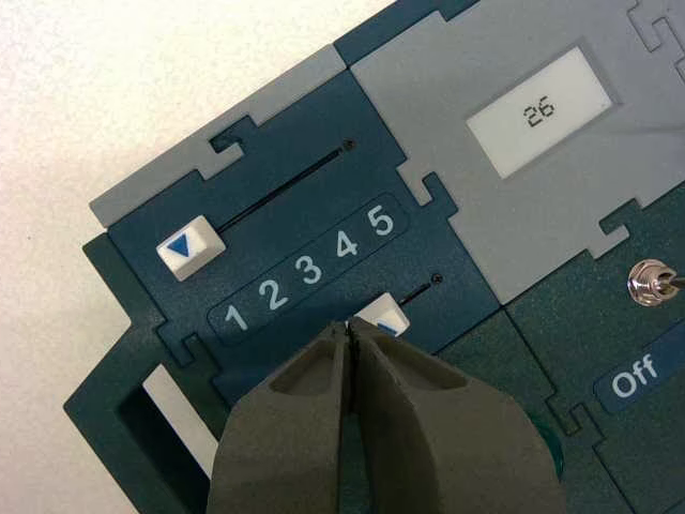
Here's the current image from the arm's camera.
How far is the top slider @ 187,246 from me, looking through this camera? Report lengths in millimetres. 140mm from the camera.
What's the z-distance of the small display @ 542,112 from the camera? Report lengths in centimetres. That's 16.8cm.
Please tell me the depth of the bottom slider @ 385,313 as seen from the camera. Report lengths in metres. The bottom slider @ 385,313 sits about 0.159m away.
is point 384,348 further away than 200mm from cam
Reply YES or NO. NO.
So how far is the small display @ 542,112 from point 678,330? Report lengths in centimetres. 9.4cm
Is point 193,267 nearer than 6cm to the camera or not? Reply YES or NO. NO.
